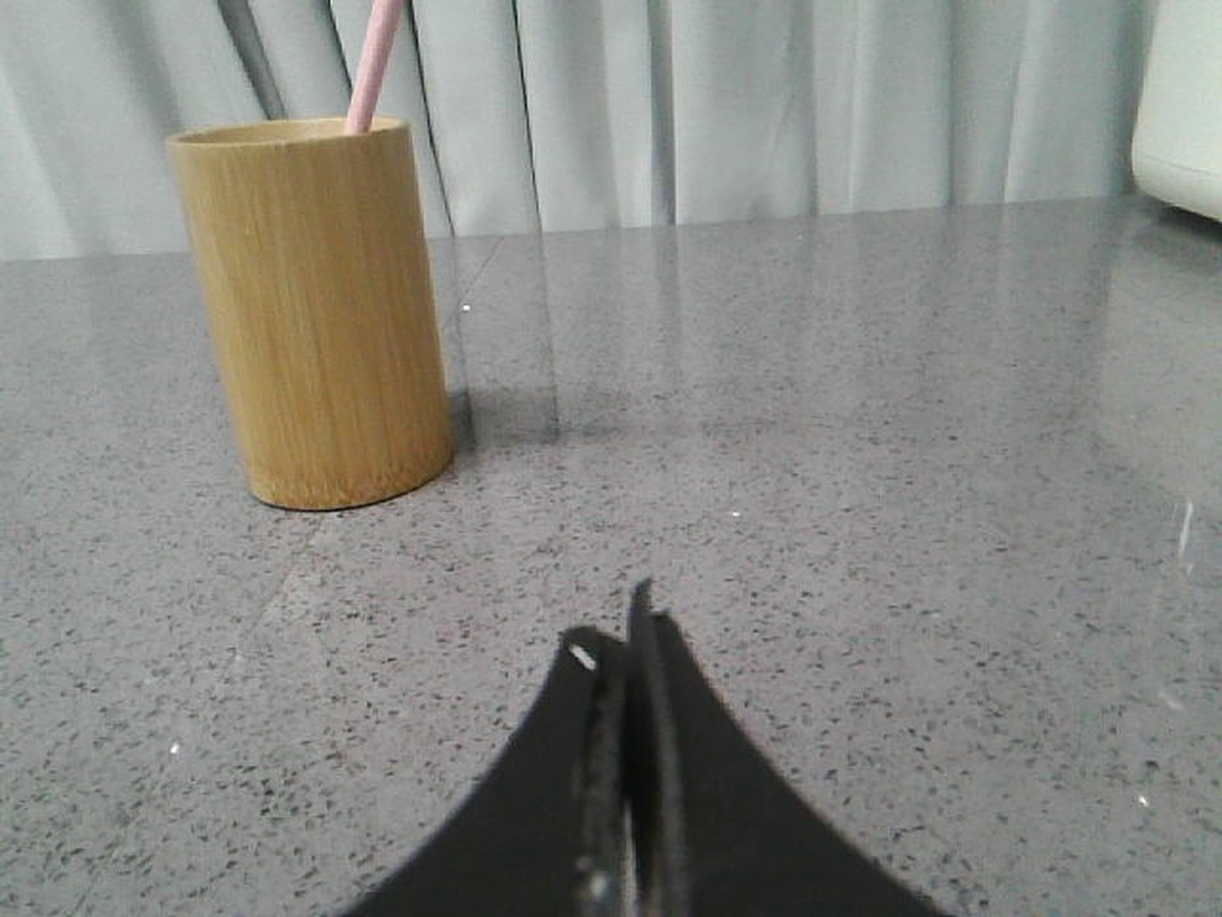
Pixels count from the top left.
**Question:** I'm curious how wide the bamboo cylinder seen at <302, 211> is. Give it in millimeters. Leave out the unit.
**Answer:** 76

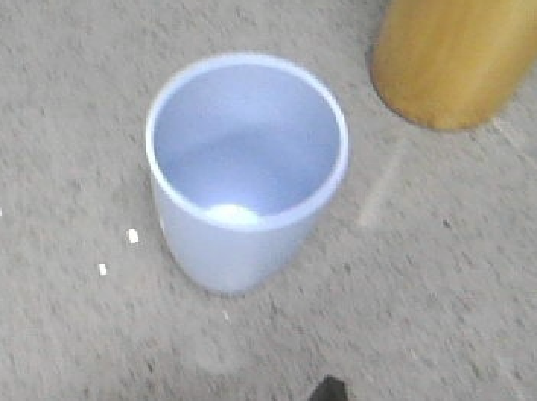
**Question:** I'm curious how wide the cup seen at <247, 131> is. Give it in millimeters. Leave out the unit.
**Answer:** 75

